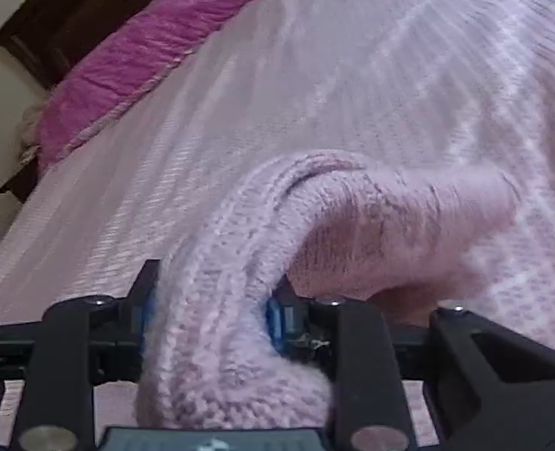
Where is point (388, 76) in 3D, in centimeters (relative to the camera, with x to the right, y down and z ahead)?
(9.3, -12.0, 44.6)

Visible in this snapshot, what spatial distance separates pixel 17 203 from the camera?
8.373ft

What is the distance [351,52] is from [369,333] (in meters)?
0.522

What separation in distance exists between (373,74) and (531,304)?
1.053 feet

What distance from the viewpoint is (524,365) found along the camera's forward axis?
0.266 ft

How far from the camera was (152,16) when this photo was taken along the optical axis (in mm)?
1447

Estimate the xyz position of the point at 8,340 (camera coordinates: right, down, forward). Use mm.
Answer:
(-44, 21, 85)

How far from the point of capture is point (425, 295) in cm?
22.3

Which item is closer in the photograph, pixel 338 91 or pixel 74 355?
pixel 74 355

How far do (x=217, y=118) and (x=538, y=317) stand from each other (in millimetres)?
596

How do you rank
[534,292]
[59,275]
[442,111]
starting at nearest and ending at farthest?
1. [534,292]
2. [442,111]
3. [59,275]

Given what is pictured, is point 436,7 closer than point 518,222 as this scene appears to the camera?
No

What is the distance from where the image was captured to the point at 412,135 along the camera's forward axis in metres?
0.356

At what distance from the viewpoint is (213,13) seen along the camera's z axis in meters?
1.371

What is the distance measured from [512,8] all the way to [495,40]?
43mm

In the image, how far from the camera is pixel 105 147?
4.068 ft

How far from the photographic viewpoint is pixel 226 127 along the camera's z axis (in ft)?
2.207

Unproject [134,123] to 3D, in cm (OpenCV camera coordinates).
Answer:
(-31.4, -22.3, 119.8)

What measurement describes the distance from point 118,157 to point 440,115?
810mm

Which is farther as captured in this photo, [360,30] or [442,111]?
[360,30]

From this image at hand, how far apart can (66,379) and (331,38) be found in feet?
2.110

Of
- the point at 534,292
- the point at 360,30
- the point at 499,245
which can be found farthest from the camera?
the point at 360,30

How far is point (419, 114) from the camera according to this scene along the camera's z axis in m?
0.370
